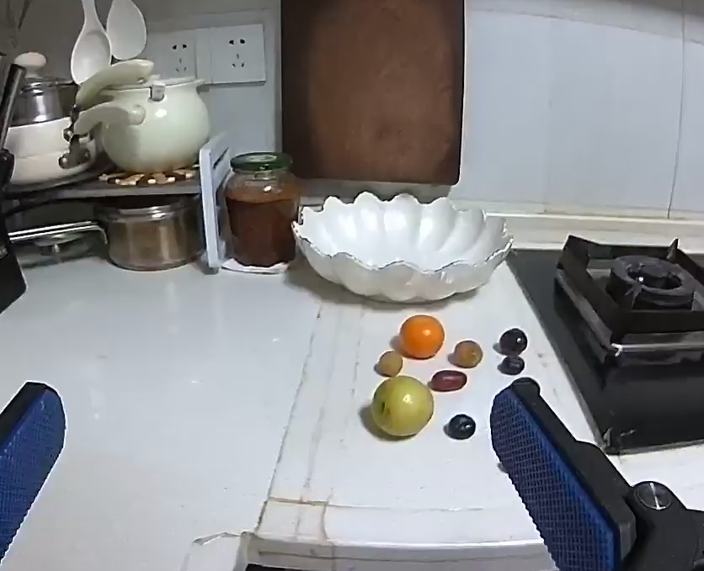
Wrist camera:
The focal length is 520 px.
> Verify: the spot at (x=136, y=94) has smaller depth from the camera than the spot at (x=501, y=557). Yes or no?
no
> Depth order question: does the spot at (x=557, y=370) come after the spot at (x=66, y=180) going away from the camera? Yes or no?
no
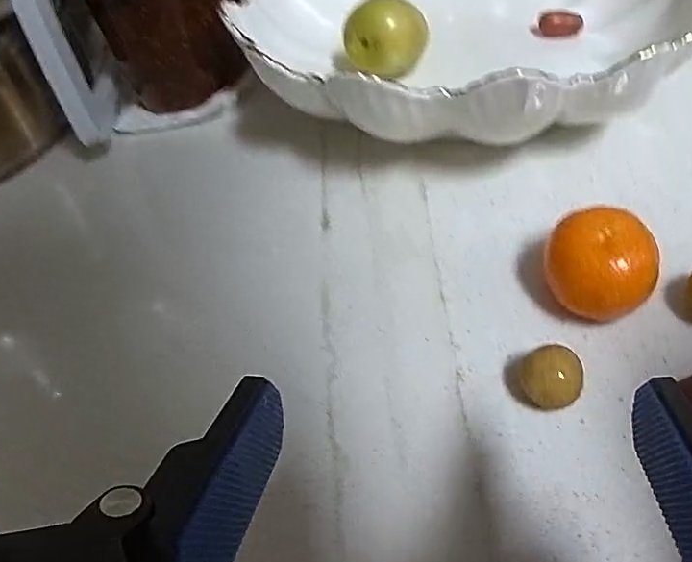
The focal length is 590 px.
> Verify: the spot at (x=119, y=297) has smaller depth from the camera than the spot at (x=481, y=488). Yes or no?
no
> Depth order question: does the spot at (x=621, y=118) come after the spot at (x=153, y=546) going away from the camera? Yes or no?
yes
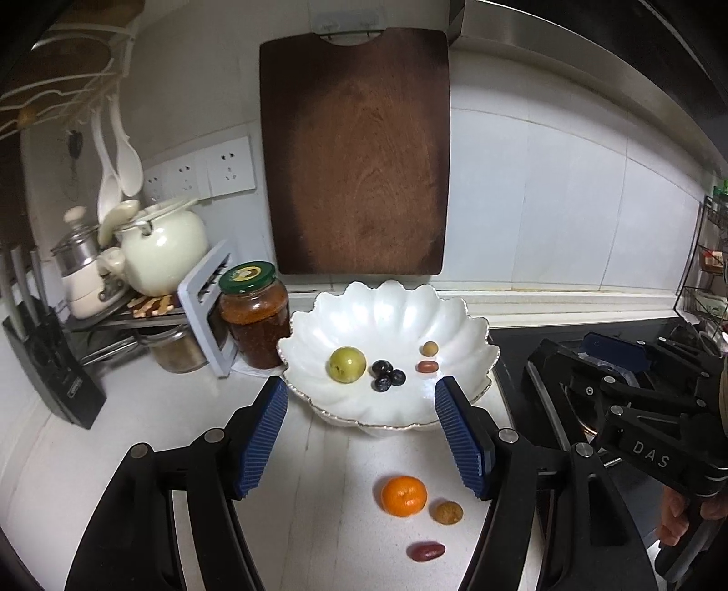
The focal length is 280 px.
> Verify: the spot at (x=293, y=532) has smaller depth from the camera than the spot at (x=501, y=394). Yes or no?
yes
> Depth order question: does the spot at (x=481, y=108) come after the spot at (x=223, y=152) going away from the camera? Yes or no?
no
